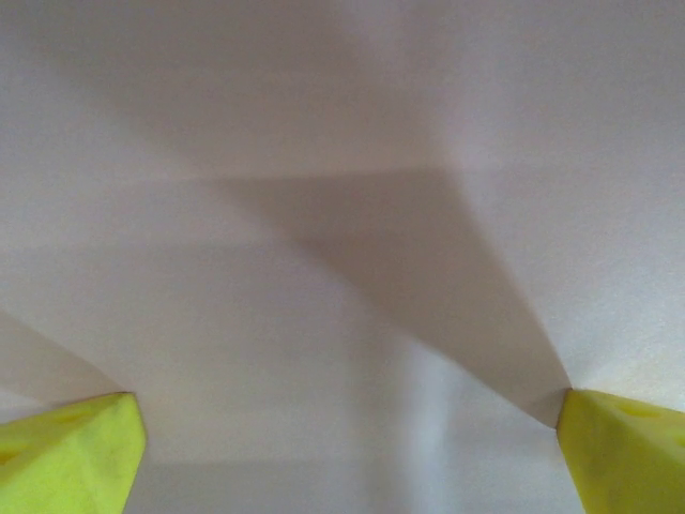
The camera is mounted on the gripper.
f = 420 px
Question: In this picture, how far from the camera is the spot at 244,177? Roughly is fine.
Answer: roughly 72 mm

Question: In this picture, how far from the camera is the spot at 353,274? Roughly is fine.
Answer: roughly 79 mm

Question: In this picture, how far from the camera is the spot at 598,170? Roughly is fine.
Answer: roughly 71 mm

